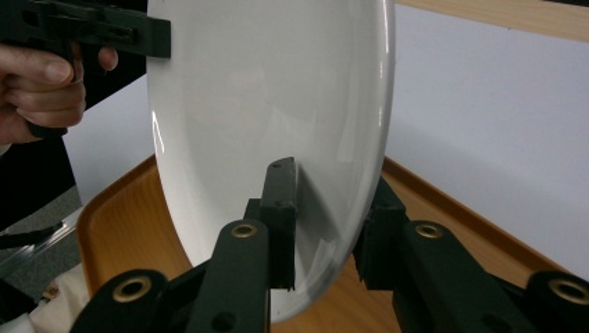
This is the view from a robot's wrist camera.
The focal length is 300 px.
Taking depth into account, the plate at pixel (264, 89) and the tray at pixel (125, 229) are 25.5 centimeters apart.
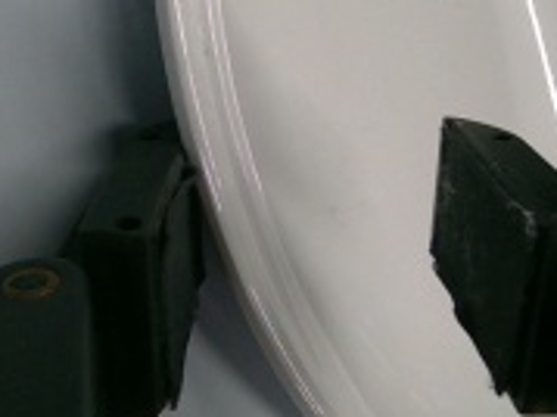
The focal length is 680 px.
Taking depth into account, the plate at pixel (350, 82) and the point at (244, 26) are 3.4 centimeters apart.
